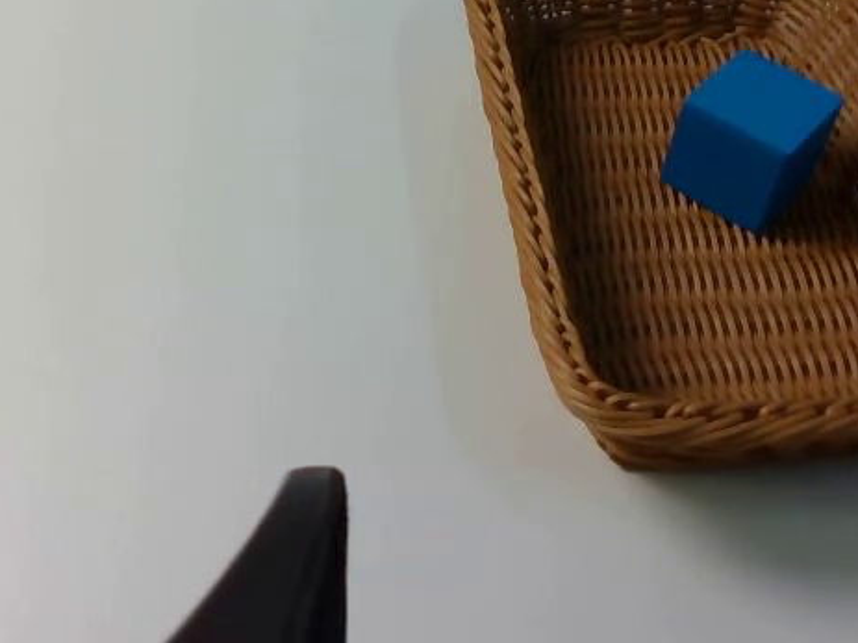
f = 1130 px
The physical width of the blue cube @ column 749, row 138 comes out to 0.066 meters.
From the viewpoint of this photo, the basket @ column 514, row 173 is 0.466 meters away.
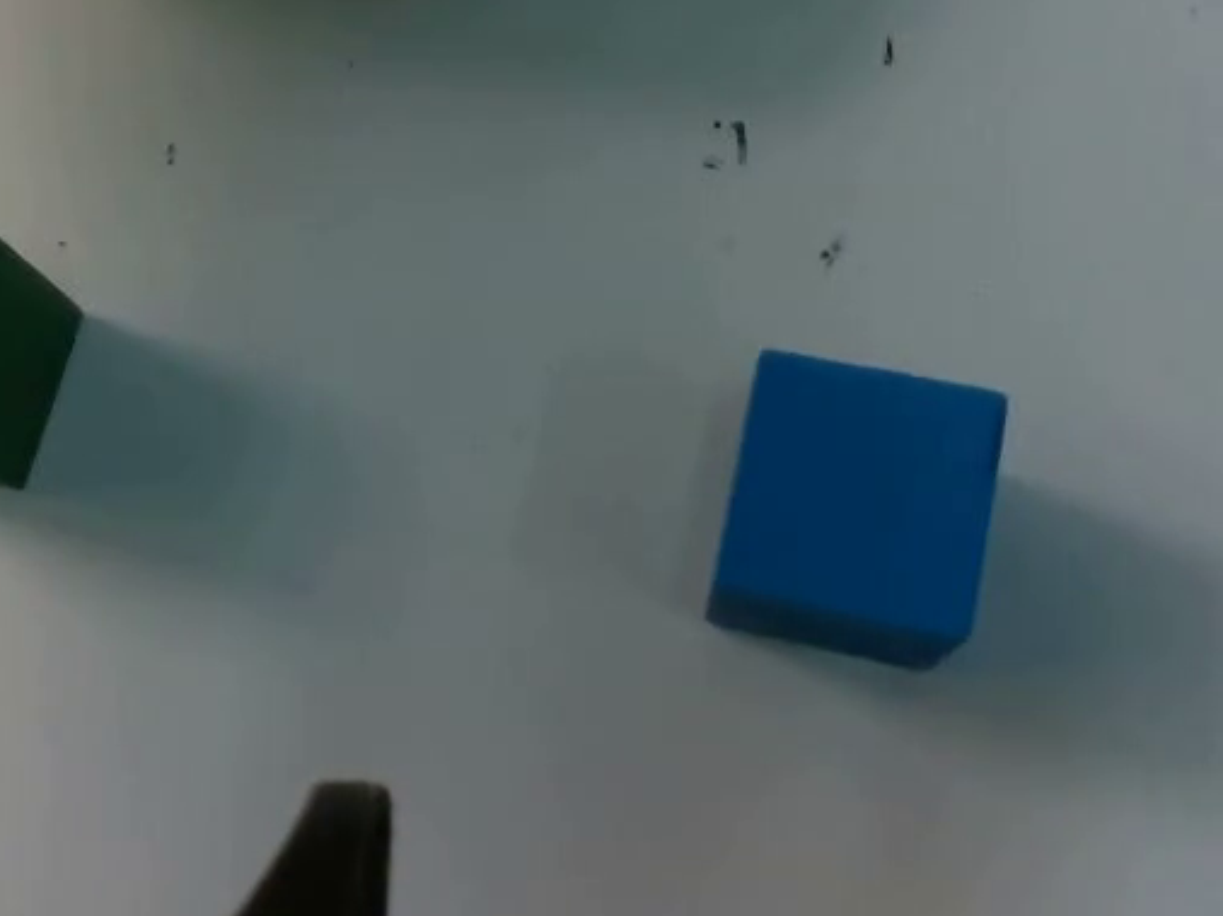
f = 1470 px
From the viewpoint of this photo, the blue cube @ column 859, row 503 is 0.287 meters away.
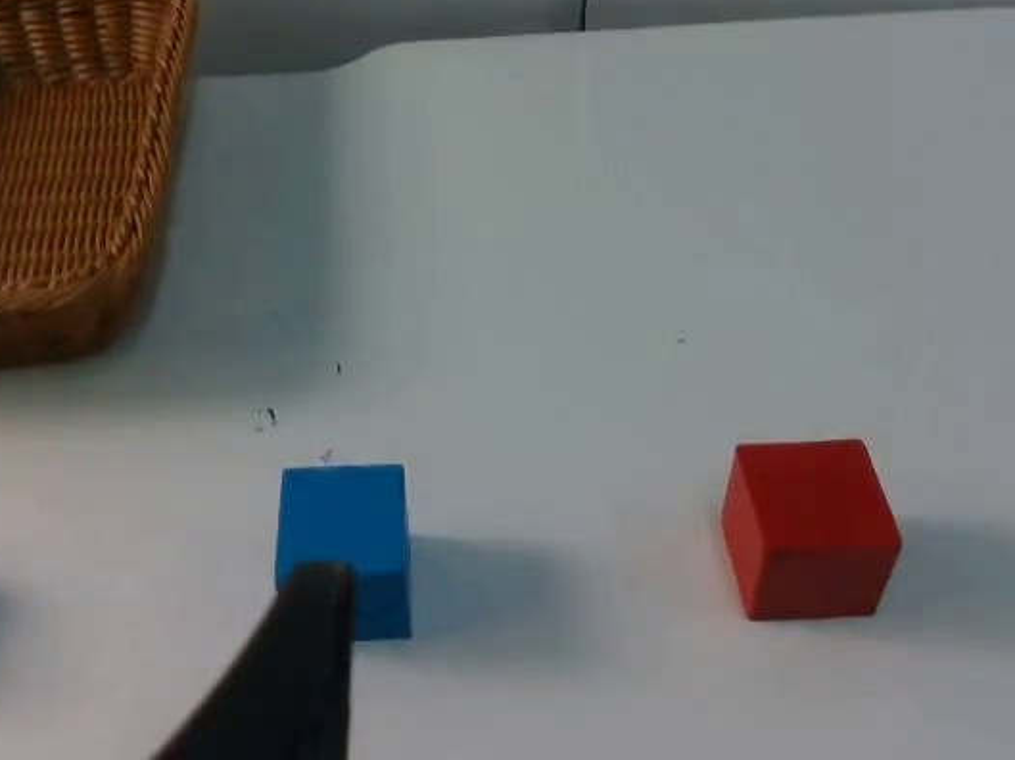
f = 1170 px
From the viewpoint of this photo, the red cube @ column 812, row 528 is 0.427 meters away.
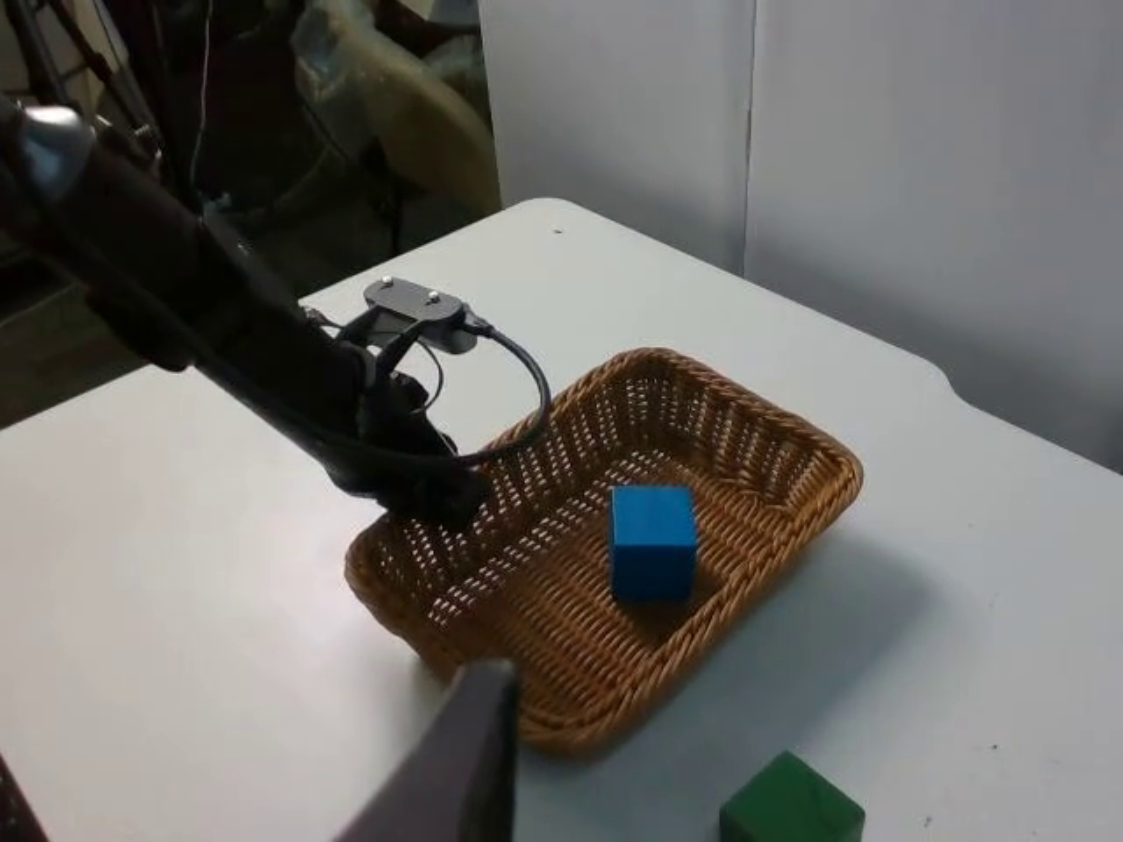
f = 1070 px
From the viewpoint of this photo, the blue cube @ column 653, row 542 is 0.637 meters away.
